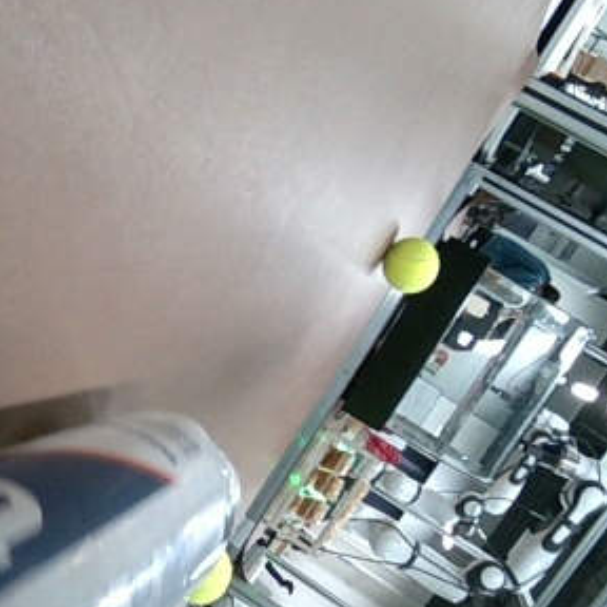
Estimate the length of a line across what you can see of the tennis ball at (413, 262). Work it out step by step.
Real span ≈ 6.1 cm
Edge pixels: (392, 284), (430, 245)
Apparent span = √((430 - 392)² + (284 - 245)²) = 54 px
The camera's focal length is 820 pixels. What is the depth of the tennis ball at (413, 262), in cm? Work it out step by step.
Depth = focal length × real span / apparent span = 820 × 6.1 / 54 = 92.6 cm
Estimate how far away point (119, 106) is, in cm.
19.8
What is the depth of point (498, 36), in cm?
74.5
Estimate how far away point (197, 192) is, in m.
0.281
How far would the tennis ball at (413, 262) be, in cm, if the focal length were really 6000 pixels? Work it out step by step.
Depth = focal length × real span / apparent span = 6000 × 6.1 / 54 = 677.8 cm
